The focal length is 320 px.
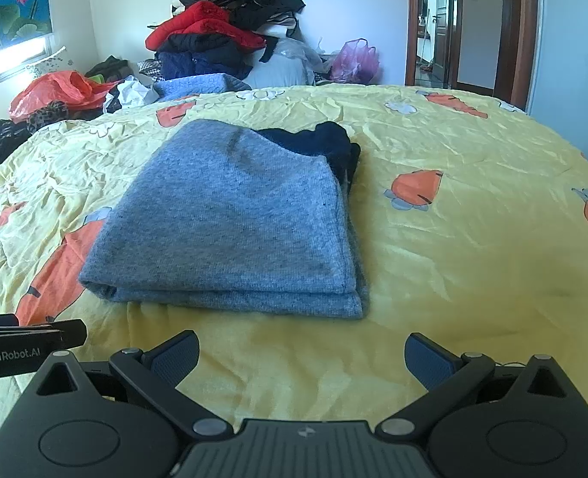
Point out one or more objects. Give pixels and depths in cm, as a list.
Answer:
- dark garment (321, 141): 33.9 cm

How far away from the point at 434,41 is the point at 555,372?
15.262 feet

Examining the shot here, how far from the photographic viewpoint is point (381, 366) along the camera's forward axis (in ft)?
0.552

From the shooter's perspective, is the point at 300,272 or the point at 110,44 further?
the point at 110,44

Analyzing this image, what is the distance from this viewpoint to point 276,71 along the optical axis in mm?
1718

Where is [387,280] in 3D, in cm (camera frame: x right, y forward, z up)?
(6.6, 21.8, -2.9)

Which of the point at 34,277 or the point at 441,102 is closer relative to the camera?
the point at 34,277

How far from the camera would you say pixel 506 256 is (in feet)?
0.739

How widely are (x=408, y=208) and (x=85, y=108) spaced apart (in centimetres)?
107.8

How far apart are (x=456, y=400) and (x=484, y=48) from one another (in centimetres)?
438.5

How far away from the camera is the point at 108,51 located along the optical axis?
223.4 cm

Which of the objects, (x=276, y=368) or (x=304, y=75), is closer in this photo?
(x=276, y=368)

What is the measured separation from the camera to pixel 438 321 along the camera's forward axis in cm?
18.6

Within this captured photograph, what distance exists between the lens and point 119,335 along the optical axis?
7.68 inches

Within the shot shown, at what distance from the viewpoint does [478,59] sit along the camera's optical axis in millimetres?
3033

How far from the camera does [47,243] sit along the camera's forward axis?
290mm

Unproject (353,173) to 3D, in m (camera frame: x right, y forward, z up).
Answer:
(0.063, 0.334, 0.071)

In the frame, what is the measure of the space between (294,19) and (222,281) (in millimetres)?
2351
